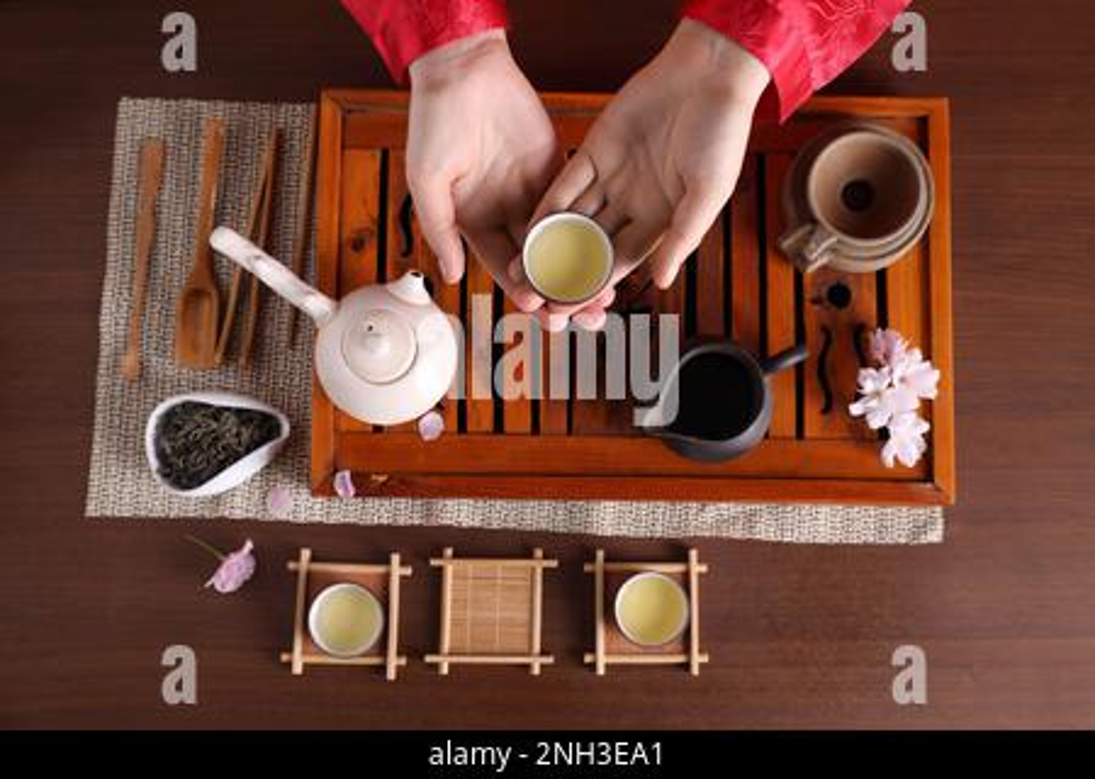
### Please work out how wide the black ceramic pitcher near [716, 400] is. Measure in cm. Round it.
I'd estimate 7 centimetres.

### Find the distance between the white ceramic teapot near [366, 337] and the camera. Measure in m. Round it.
It's about 0.92 metres away.

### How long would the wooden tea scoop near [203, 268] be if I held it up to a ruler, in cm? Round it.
close to 17 centimetres

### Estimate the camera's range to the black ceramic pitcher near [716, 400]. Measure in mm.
That's 975 millimetres.

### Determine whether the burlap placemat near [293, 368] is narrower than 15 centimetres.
No.

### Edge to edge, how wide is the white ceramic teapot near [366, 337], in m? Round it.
My estimate is 0.09 metres.

